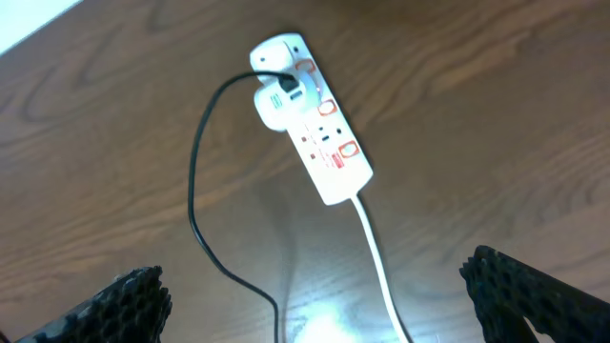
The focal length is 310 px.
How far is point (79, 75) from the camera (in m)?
0.44
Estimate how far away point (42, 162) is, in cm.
44.9
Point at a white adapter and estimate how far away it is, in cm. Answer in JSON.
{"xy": [299, 110], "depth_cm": 32.5}
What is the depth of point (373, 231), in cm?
36.5
